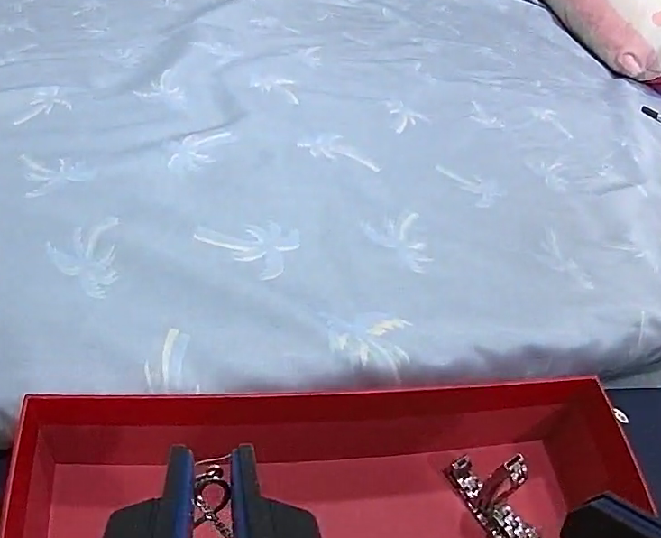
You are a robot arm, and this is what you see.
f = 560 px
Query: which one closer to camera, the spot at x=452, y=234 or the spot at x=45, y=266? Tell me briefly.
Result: The spot at x=45, y=266 is closer.
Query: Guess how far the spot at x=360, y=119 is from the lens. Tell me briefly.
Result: The spot at x=360, y=119 sits about 391 millimeters away.
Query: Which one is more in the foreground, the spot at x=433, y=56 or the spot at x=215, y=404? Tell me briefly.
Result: The closer one is the spot at x=215, y=404.
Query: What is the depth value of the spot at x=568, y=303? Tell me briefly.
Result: That's 287 millimeters.
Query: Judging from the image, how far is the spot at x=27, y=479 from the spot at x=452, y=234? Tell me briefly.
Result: Estimated: 245 millimeters.
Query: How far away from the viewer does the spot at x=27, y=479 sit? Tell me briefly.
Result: Approximately 158 millimeters.
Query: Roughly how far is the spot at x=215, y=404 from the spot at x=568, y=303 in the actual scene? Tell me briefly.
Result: They're about 201 millimeters apart.
